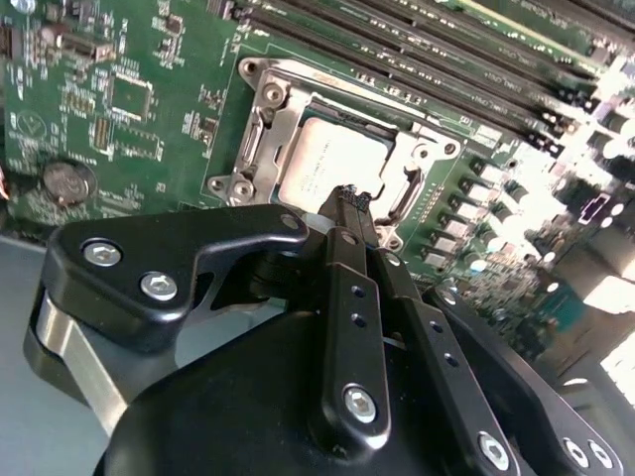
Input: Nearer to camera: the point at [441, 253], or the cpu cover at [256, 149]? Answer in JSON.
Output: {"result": "cpu cover at [256, 149]"}
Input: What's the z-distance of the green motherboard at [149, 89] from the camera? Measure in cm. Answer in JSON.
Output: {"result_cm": 16.5}
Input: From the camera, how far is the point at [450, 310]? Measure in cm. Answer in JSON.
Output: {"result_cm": 11.2}
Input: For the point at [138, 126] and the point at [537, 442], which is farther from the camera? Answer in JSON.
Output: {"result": "point at [138, 126]"}
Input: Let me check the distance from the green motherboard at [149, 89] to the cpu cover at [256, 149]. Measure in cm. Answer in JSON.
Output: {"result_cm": 5.1}
